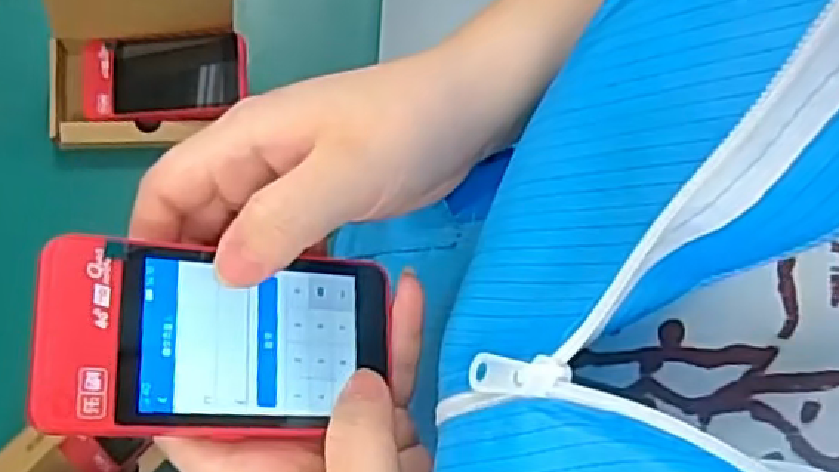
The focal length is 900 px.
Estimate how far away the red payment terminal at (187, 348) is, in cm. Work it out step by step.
Edges: (31, 332), (388, 352)
Real span ≈ 12.0 cm
Apparent span = √((388 - 31)² + (352 - 332)²) = 358 px
Depth = focal length × real span / apparent span = 900 × 12.0 / 358 = 30.2 cm
